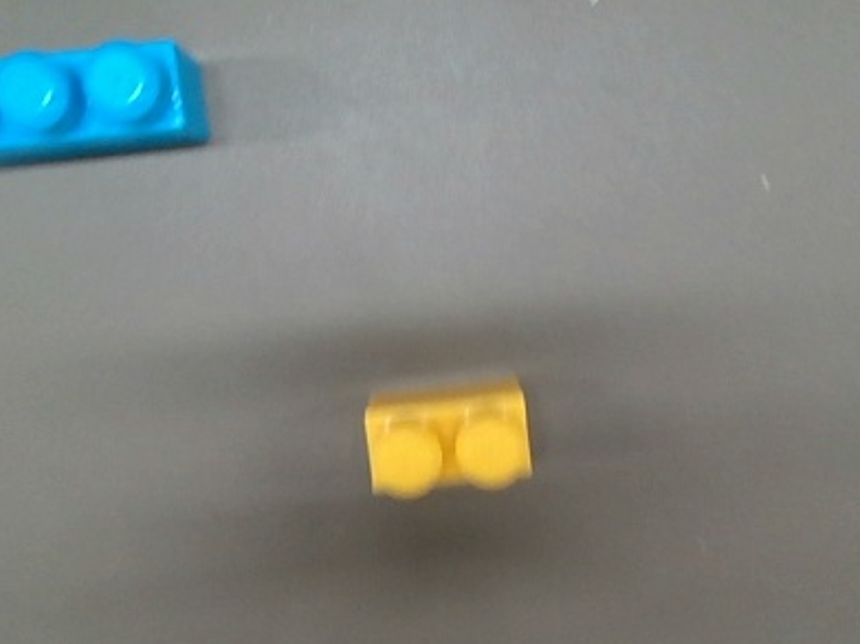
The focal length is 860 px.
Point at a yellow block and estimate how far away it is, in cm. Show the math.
Position in the image: (436, 438)
Endpoints: (368, 449), (527, 430)
Apparent span = sqrt((527 - 368)**2 + (449 - 430)**2) = 160 px
Physical span ~ 6.1 cm
Distance from the camera = focal length * physical span / apparent span = 860 * 6.1 / 160 = 32.8 cm
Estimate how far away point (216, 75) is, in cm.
33.9
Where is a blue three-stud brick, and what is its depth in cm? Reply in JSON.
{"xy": [115, 97], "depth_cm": 29.3}
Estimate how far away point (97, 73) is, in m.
0.291
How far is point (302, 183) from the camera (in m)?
0.347
